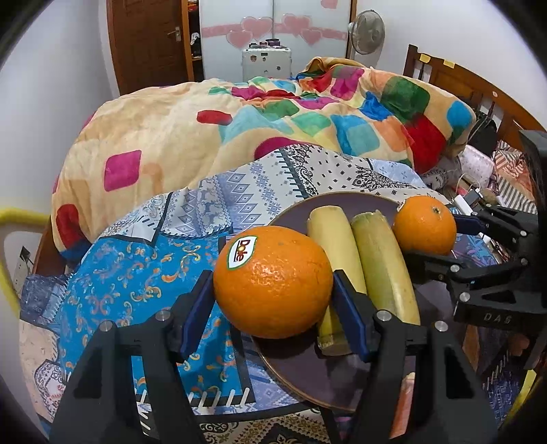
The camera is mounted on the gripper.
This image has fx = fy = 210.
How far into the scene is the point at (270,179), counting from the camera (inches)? It's 12.0 inches away.
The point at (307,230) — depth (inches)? Close to 7.1 inches.
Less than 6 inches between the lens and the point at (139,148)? no
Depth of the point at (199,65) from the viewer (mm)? Around 1367 millimeters.
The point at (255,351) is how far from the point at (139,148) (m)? Around 0.412 meters.
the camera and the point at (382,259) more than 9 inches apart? no
